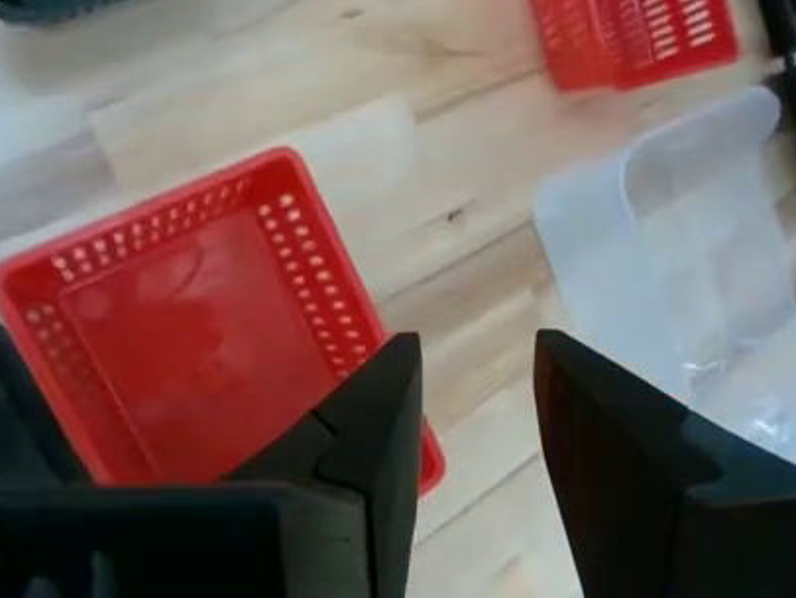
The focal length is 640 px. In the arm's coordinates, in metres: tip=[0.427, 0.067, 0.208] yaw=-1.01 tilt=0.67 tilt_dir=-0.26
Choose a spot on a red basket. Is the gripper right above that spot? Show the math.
Red basket: pixel (187, 333)
Spot straight below the gripper: (218, 329)
Error right in the picture: about -0.014 m
Error up in the picture: about -0.002 m
Picture right, in the arm's axes = (cos(yaw), sin(yaw)) = (cos(-1.01), sin(-1.01)) = (0.532, -0.847)
Picture up, in the arm's axes = (-sin(yaw), cos(yaw)) = (0.847, 0.532)
Move = error right * picture right + error up * picture up = -0.014 * (0.532, -0.847) + (-0.002) * (0.847, 0.532) = (-0.009, 0.011) m
New position = tip + move = (0.427, 0.067) + (-0.009, 0.011) = (0.418, 0.078) m
Distance to move = sqrt((-0.009)^2 + 0.011^2) = 0.014 m
Lined up (within 0.02 m)? 0.014 < 0.02, so yes
